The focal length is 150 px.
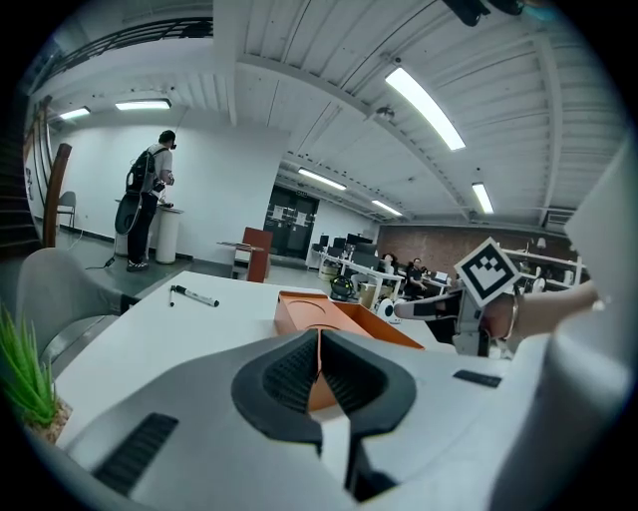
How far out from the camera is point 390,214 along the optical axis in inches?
188.11

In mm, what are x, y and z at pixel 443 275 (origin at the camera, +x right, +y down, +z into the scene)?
(3694, 607, 3700)

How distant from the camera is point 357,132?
202.6cm

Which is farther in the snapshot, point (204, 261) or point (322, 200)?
point (322, 200)

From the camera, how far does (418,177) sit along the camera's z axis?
271.4 centimetres

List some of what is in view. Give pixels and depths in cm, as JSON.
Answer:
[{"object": "box", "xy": [339, 317], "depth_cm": 30.3}]

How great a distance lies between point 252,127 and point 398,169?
9.794 ft

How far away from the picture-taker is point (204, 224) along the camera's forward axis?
212.2cm

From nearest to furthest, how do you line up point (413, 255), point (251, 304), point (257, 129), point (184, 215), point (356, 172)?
point (251, 304)
point (184, 215)
point (257, 129)
point (356, 172)
point (413, 255)

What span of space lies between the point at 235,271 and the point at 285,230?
2.843 m

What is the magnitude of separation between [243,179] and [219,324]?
8.885 feet

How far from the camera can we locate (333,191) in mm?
4451

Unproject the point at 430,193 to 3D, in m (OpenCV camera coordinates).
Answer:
(2.833, -1.587, 3.149)

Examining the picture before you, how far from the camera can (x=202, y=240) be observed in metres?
2.147

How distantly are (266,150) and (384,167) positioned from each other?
2.410 metres

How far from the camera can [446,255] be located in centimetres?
380.0

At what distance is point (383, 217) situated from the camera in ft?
16.205

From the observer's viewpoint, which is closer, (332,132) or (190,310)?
(190,310)
